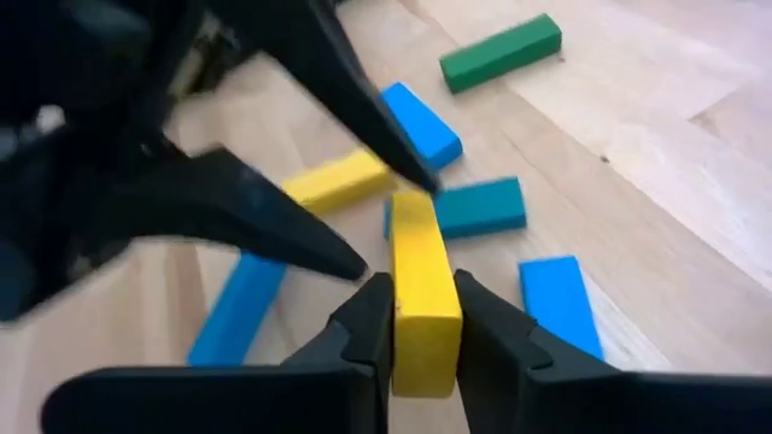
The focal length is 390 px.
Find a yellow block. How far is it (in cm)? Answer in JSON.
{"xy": [427, 308], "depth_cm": 8.3}
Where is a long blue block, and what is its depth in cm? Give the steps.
Position in the image: (480, 209)
Edge pixels: (475, 184), (484, 233)
Span in the image = sqrt((484 - 475)**2 + (233 - 184)**2) = 50 px
Real span ~ 2.6 cm
Depth = focal length * real span / span in the image = 390 * 2.6 / 50 = 20.3 cm
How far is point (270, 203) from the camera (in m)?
0.127
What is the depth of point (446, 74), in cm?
26.0
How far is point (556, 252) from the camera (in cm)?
18.6
